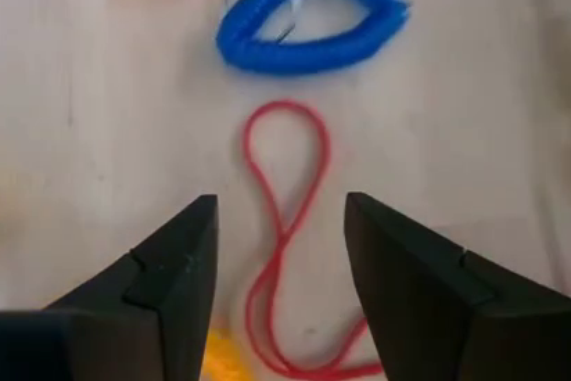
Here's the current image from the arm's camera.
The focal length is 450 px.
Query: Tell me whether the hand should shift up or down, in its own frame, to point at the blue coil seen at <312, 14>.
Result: up
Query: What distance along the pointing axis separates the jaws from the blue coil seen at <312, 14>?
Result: 0.057 m
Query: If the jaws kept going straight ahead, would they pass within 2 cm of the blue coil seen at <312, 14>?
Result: no
